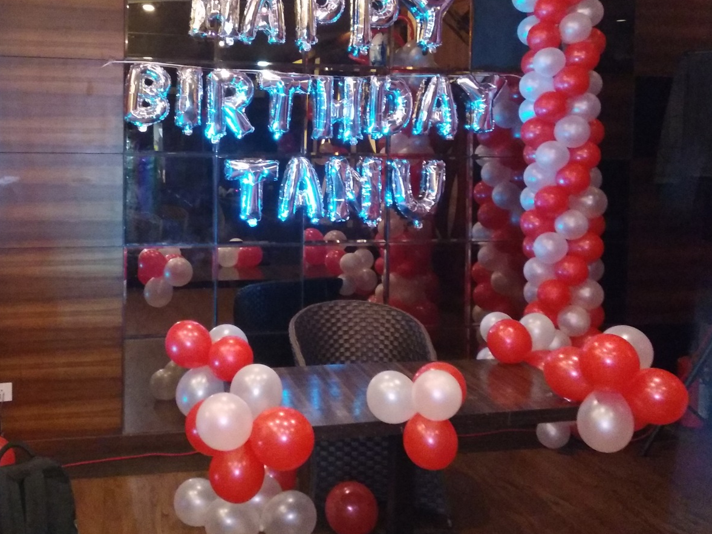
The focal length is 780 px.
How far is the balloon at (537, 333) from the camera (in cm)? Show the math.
Endpoints: (531, 312), (548, 349)
Physical size ~ 15.9 cm
Size in pixels = sqrt((548 - 531)**2 + (349 - 312)**2) = 41 px
Depth = focal length * physical size / size in pixels = 780 * 15.9 / 41 = 302.5 cm
